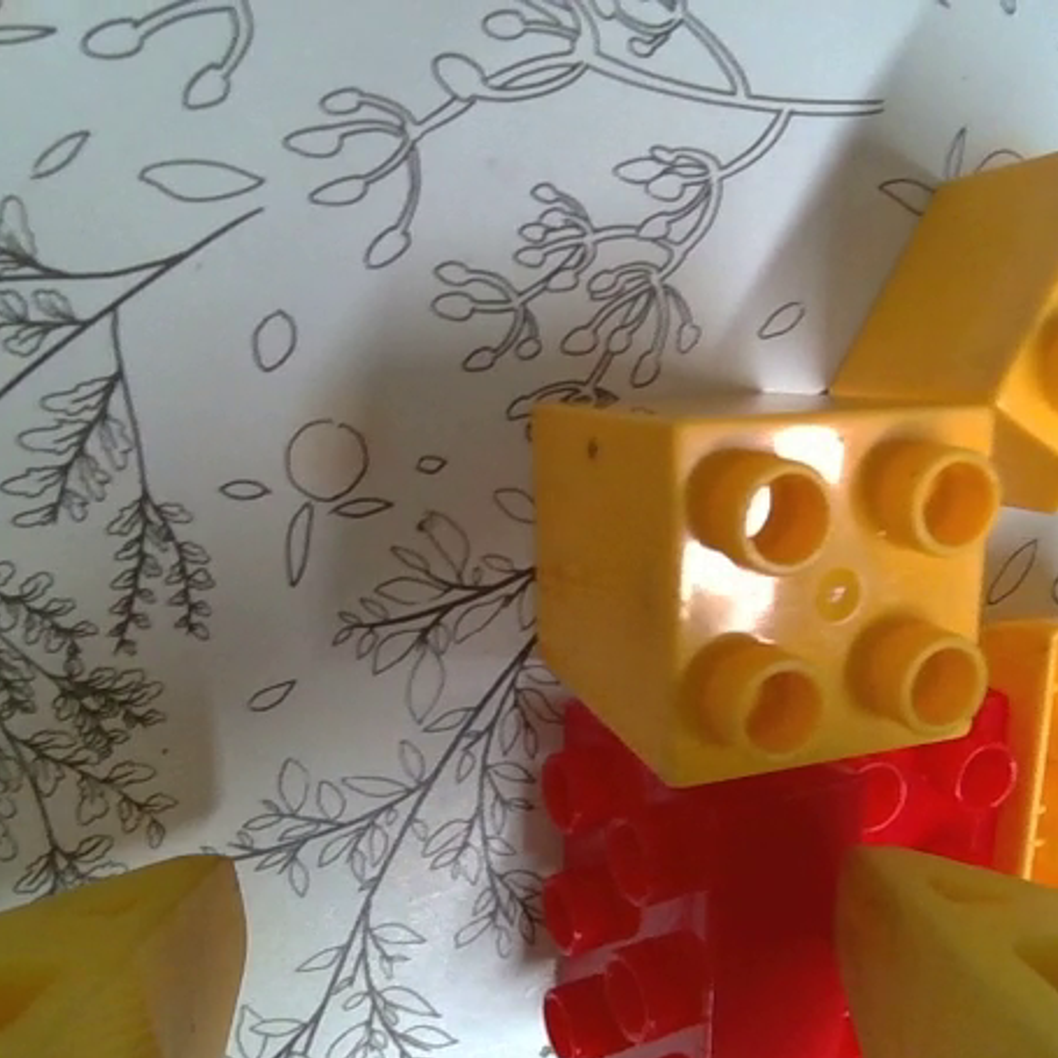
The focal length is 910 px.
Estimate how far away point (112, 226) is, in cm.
9.0
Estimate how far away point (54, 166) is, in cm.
8.8
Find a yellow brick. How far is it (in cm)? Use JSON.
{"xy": [796, 638], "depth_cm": 7.8}
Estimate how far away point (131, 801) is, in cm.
10.2
